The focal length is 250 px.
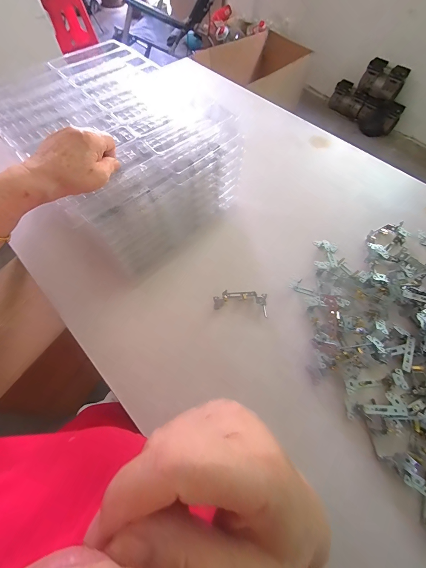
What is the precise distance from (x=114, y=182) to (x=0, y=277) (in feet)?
2.44

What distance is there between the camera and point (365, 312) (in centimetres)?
48.9

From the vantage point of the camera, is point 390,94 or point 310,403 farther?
point 390,94

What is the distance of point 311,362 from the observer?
0.45 m

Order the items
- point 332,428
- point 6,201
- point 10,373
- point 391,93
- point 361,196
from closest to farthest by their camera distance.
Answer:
point 6,201
point 332,428
point 361,196
point 10,373
point 391,93

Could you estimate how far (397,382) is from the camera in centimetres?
42.4

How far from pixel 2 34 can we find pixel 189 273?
6.235 feet

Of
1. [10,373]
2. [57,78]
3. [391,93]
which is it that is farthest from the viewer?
[391,93]

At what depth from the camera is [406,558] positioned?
0.36 meters

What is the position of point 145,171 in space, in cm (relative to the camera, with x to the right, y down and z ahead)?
(-10.9, -18.4, 40.5)

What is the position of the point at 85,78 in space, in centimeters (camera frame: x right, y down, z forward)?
(-28.3, -45.5, 55.0)

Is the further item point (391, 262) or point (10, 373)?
point (10, 373)

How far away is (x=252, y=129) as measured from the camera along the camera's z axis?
75.1 centimetres

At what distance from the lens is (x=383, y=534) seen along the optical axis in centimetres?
37.0

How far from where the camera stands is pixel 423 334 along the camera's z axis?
459 mm

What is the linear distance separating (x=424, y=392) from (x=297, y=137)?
71.9cm

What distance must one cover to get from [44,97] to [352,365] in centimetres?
77.9

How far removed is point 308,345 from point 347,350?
6.4 centimetres

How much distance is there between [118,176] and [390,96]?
2489 mm

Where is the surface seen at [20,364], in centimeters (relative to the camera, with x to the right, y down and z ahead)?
(-58.2, 24.4, 75.2)

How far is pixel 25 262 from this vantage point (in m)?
0.55

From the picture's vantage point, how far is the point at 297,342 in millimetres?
474

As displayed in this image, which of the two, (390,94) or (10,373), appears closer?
(10,373)
